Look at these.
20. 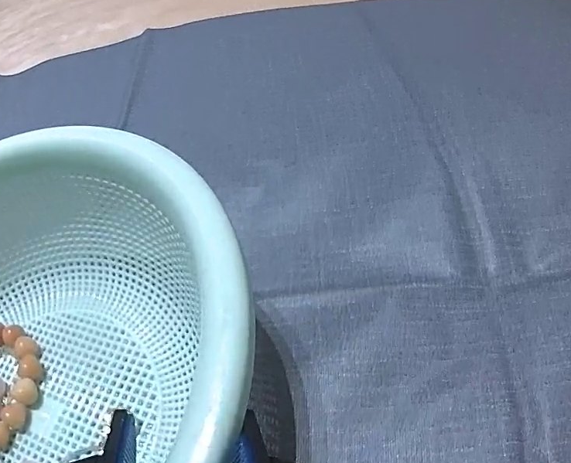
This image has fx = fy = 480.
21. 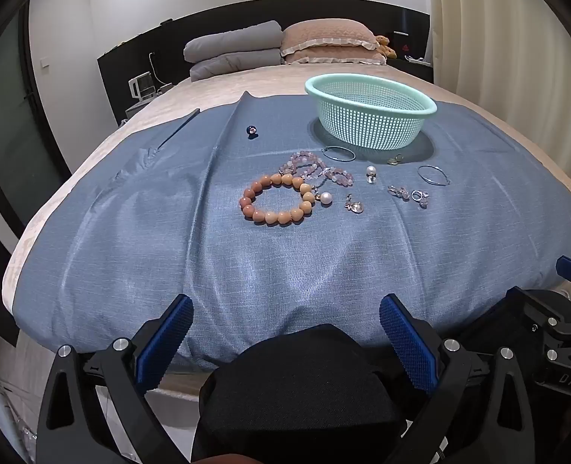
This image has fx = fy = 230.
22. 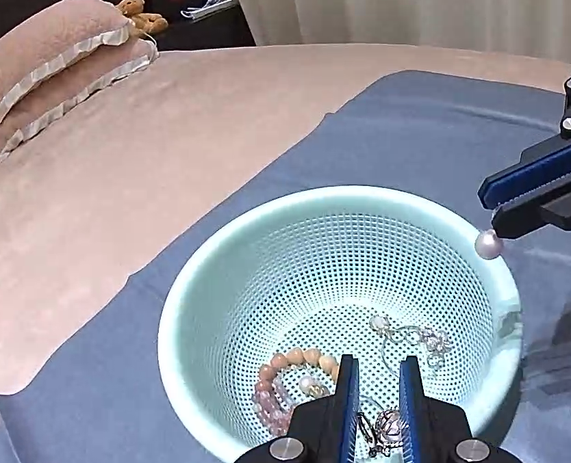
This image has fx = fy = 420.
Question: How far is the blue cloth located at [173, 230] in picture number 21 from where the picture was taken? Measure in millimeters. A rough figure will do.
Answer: 213 millimeters

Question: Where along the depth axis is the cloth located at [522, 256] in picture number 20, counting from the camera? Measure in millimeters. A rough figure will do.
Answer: 189 millimeters

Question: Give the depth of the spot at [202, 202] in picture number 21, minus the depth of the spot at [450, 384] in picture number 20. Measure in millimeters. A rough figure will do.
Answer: 71 millimeters

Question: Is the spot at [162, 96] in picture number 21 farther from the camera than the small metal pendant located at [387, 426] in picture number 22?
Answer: yes

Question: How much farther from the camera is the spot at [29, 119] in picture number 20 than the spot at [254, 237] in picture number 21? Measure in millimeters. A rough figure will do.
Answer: 123 millimeters

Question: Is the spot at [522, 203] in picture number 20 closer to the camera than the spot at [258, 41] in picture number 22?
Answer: yes

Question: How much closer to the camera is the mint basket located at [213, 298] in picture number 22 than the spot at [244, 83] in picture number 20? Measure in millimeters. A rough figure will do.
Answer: 52 millimeters

